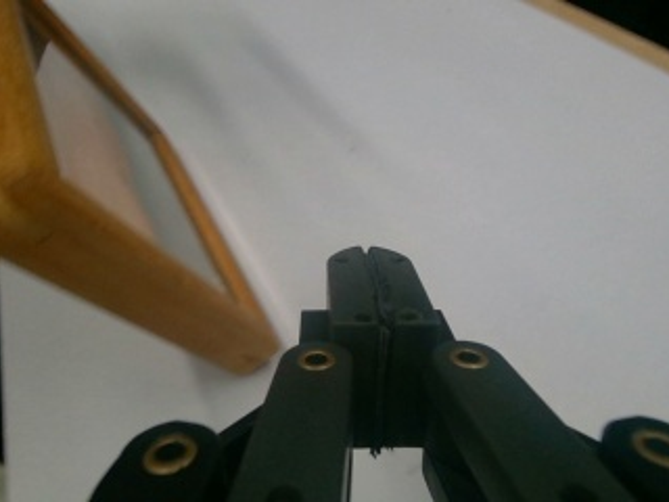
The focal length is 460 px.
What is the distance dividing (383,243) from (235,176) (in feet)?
0.32

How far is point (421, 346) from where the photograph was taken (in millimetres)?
75

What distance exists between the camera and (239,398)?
17.8 centimetres

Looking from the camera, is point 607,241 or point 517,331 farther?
point 607,241

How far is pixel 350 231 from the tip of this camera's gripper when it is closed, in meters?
0.13

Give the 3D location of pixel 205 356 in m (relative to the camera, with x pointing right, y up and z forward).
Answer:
(-0.046, -0.038, 0.163)

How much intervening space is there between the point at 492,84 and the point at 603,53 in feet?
0.47

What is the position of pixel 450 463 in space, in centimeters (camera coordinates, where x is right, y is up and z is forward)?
(1.7, -3.0, 6.5)

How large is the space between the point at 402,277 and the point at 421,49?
35.9 cm

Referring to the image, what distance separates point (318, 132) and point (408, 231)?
3.95 inches

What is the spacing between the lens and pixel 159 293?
12.8 cm

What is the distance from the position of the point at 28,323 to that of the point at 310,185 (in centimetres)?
15.6

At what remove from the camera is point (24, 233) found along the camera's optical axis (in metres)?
0.10

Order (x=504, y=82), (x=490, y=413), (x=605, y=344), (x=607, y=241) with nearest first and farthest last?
(x=490, y=413) < (x=605, y=344) < (x=607, y=241) < (x=504, y=82)

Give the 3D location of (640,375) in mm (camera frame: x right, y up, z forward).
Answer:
(132, -54, 196)

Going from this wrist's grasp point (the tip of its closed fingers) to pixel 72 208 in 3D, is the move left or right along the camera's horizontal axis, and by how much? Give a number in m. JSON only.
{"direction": "left", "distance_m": 0.065}

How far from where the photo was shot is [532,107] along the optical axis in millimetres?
341

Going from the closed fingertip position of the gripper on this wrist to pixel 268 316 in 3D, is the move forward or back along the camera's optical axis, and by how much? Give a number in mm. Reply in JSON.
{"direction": "forward", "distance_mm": 92}

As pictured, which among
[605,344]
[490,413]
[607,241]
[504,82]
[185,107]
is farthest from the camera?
[504,82]

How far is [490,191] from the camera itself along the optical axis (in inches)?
10.73

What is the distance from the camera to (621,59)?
41.0 cm

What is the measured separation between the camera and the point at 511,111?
33.5cm

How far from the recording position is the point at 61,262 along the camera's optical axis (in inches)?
4.12

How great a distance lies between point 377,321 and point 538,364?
15.0cm

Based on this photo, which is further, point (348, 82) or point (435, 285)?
point (348, 82)

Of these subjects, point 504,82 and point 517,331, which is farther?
point 504,82

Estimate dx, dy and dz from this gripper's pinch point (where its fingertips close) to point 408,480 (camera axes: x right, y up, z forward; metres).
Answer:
(0.020, -0.076, 0.051)
